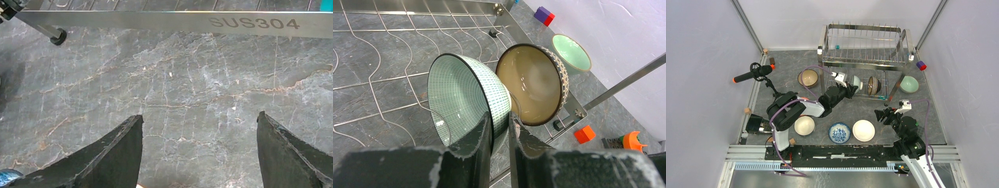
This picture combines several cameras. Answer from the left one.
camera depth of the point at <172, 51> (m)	0.322
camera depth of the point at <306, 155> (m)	0.090
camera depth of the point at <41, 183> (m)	0.074
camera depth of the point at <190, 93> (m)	0.293
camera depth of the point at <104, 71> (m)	0.368
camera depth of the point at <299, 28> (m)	0.191
